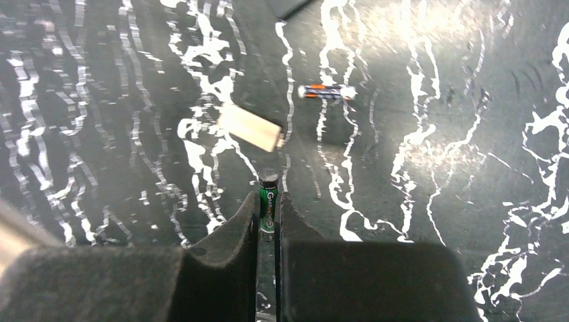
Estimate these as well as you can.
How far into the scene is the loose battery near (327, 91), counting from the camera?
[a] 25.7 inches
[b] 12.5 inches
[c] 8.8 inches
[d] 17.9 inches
c
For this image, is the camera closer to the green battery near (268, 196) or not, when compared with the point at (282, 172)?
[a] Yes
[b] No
a
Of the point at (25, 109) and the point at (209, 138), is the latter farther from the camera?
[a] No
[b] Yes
a
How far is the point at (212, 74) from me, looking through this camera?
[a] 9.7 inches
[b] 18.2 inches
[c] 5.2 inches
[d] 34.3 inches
a
